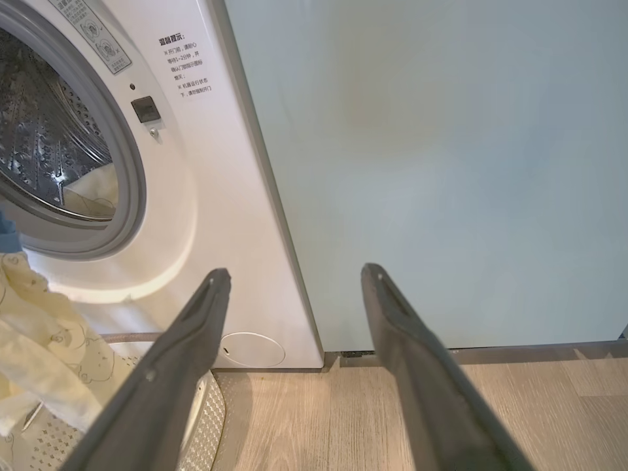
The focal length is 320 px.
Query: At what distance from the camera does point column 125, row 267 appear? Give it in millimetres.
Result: It's about 450 millimetres away.
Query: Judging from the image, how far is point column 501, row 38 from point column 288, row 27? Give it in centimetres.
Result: My estimate is 15.8 centimetres.
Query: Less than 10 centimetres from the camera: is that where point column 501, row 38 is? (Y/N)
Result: N
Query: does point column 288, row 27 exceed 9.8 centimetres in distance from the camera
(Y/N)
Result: Y
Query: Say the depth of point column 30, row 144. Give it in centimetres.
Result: Around 43.1 centimetres.
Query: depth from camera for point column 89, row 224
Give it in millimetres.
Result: 482 millimetres.
